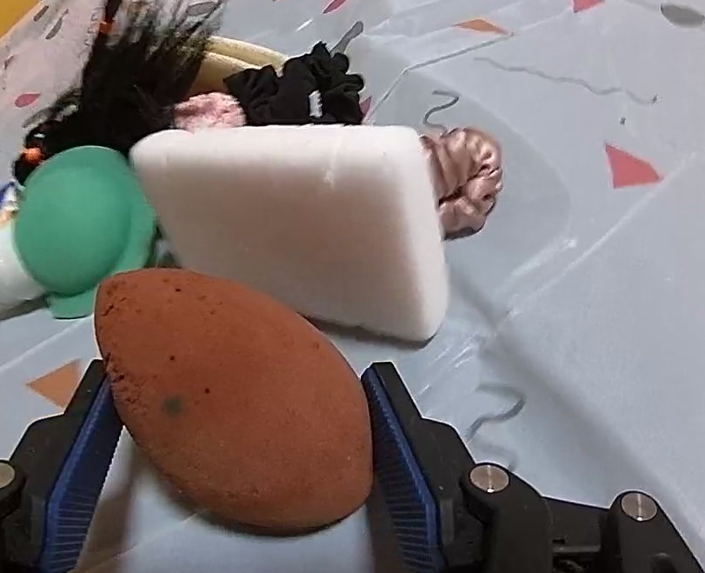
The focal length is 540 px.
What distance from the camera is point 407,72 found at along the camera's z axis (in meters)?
0.23

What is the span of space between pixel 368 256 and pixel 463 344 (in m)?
0.04

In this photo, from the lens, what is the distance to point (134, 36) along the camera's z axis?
183mm

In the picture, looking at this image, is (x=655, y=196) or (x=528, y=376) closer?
(x=528, y=376)

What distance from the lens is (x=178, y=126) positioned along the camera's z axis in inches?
7.93

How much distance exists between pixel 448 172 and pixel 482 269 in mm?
31

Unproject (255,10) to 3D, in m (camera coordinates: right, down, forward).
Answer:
(-0.068, -0.211, 0.367)

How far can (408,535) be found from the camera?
8.5 cm

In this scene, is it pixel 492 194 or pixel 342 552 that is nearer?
pixel 342 552

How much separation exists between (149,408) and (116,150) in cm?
14.9

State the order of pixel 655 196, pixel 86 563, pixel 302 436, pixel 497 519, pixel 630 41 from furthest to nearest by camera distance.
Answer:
pixel 630 41 > pixel 655 196 > pixel 86 563 > pixel 302 436 > pixel 497 519

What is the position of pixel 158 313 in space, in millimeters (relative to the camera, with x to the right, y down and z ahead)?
(-39, 6, 103)

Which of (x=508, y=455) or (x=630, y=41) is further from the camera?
(x=630, y=41)

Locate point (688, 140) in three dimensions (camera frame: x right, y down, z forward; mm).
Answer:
(138, -52, 178)

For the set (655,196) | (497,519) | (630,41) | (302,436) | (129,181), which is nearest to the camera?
(497,519)

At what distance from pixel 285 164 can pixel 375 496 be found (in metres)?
0.08

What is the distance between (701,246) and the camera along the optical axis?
0.15 meters

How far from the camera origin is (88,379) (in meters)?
0.10

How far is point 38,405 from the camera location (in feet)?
0.55

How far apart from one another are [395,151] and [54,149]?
18.5cm

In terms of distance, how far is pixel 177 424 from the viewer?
9.4 cm

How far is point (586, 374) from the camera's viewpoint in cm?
13.1

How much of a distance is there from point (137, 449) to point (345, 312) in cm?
7.4
